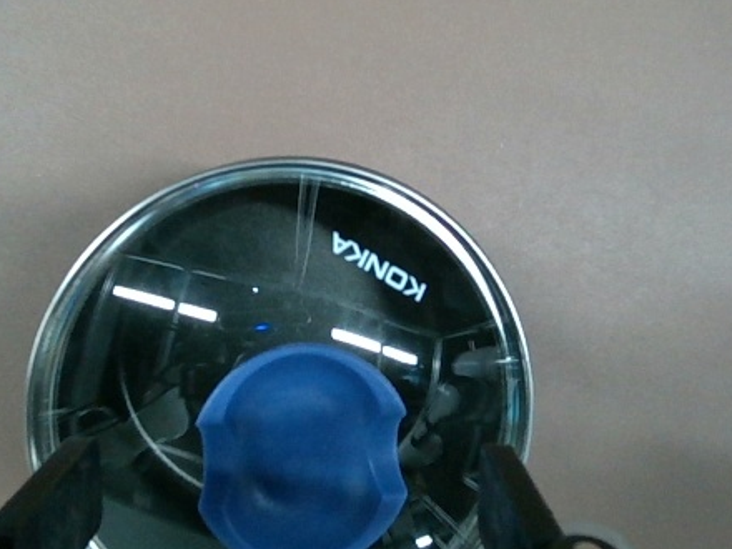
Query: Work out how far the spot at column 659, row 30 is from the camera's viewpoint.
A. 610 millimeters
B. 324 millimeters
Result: B. 324 millimeters
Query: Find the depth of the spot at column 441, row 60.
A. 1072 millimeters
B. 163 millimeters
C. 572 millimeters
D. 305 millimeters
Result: D. 305 millimeters
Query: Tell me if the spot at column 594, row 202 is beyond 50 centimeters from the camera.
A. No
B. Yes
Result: A. No
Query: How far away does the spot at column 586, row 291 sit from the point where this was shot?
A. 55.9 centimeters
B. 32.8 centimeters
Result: B. 32.8 centimeters
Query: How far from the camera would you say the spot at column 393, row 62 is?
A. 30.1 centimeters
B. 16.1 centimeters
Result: A. 30.1 centimeters
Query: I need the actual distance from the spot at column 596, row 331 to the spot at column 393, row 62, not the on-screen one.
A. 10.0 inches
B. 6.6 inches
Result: B. 6.6 inches
